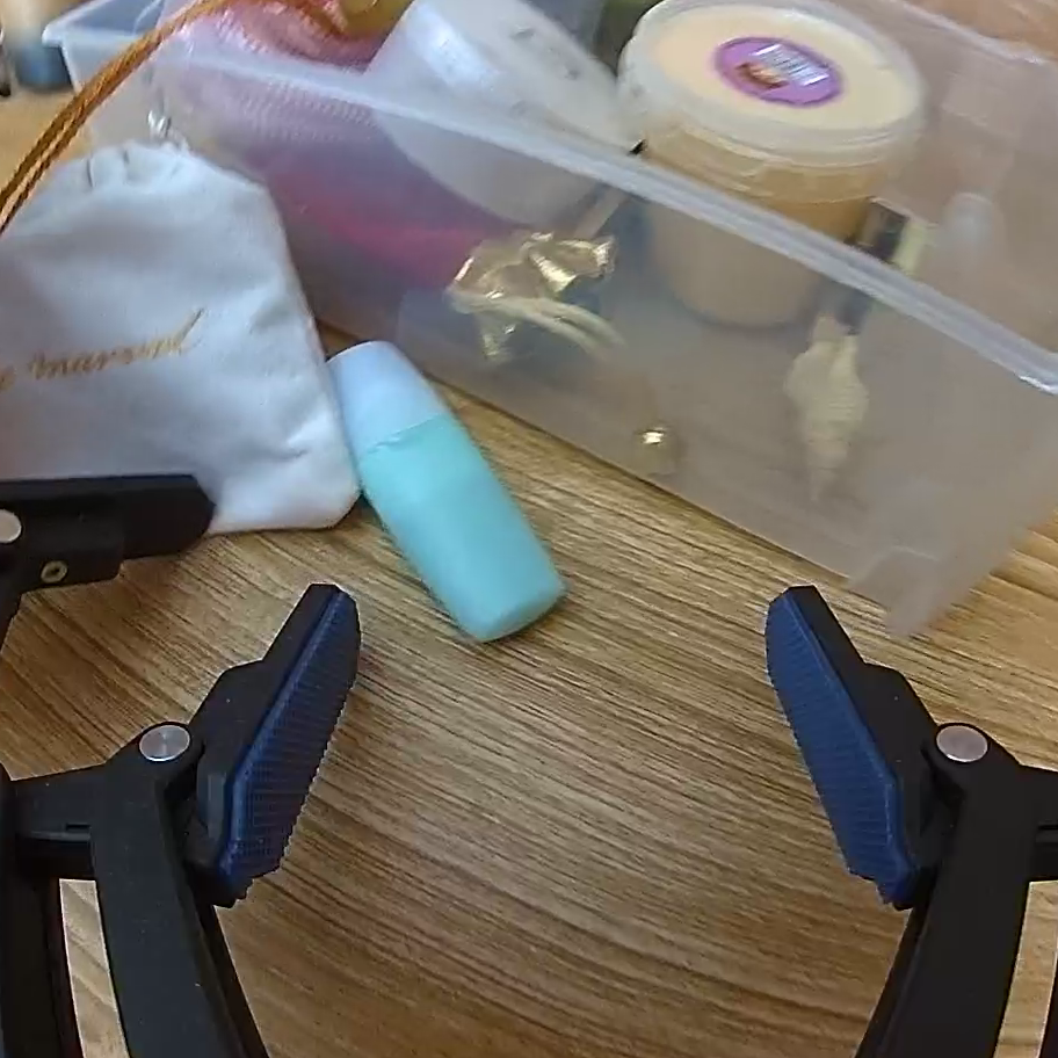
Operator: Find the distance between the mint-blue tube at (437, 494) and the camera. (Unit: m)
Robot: 0.133 m.
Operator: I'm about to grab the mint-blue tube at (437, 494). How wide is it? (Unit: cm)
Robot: 2.3 cm.
